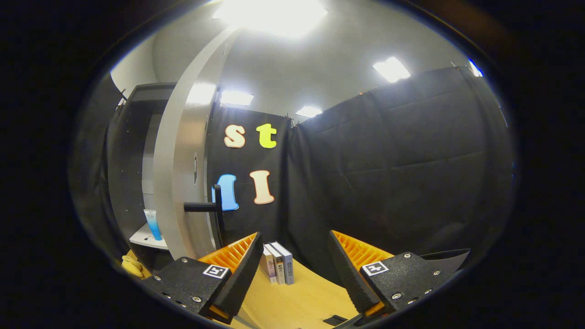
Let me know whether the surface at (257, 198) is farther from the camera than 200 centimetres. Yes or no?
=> No.
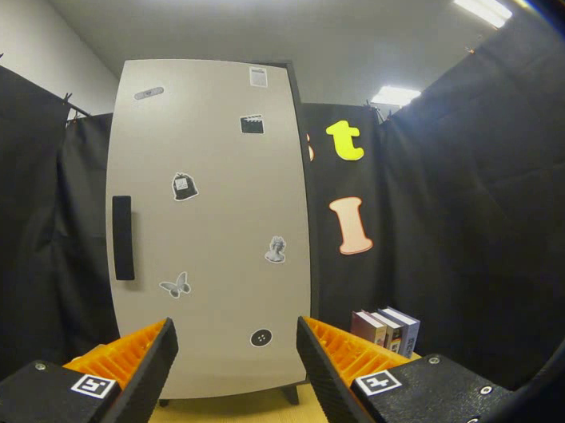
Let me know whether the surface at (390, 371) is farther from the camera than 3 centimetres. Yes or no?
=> Yes.
